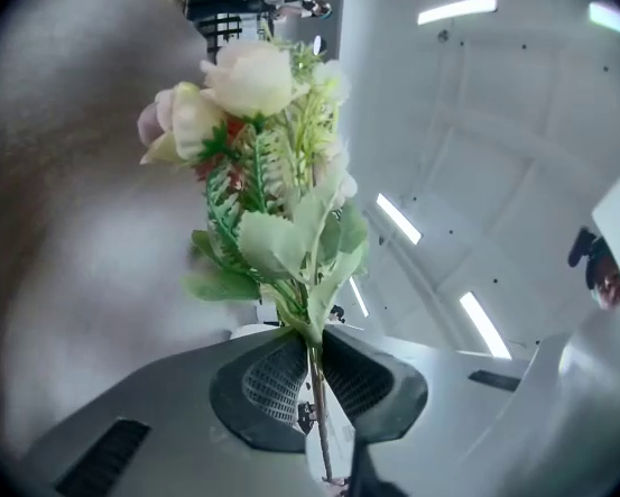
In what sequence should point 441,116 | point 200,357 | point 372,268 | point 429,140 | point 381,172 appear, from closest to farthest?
1. point 200,357
2. point 441,116
3. point 429,140
4. point 381,172
5. point 372,268

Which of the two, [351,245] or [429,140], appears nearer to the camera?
[351,245]

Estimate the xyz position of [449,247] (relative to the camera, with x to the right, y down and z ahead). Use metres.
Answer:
(2.310, -0.008, 2.359)

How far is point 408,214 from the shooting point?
10.308 feet

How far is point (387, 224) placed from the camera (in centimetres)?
363.5

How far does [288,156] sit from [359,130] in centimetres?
379.1

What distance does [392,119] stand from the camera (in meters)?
2.656

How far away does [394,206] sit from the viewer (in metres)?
2.500

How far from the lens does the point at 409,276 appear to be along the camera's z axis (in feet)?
10.411

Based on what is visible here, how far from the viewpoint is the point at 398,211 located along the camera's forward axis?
242.2cm

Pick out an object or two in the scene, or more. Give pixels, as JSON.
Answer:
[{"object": "stem", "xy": [316, 392]}, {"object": "blooms", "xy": [252, 81]}]

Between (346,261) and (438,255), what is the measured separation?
130.97 inches

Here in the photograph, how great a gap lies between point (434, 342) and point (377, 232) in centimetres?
269.3

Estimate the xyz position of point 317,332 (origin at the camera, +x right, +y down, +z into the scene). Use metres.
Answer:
(0.005, 0.051, 0.096)

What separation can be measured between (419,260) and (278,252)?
142.38 inches

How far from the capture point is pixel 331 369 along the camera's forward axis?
93mm

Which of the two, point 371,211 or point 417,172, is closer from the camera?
point 417,172

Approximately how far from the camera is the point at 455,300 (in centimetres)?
223.1
